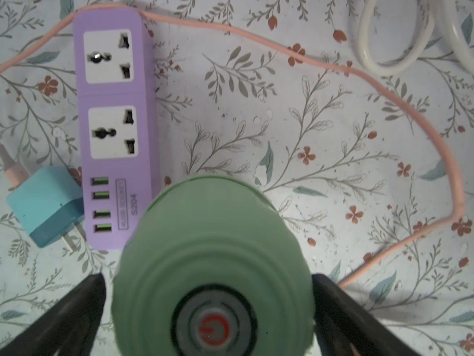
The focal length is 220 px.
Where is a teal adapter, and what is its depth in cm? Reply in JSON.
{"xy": [46, 206], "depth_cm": 15.7}
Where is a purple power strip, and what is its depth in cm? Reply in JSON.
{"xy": [114, 106], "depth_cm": 14.9}
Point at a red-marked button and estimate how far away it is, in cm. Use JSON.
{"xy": [214, 327], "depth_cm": 6.6}
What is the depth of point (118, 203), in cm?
15.1
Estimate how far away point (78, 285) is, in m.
0.081
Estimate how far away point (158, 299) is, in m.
0.067
